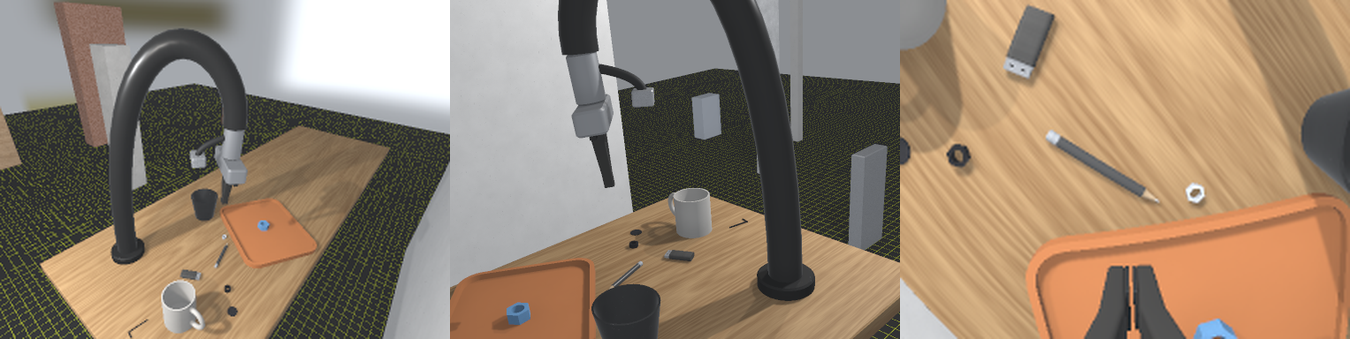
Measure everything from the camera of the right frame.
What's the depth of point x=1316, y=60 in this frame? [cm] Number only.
29.1
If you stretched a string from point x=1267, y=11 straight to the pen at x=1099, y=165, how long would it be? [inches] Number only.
7.0
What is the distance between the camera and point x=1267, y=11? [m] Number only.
0.281
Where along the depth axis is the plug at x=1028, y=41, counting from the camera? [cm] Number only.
27.1
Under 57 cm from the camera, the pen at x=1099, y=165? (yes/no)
Yes
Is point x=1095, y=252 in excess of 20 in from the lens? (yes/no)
No
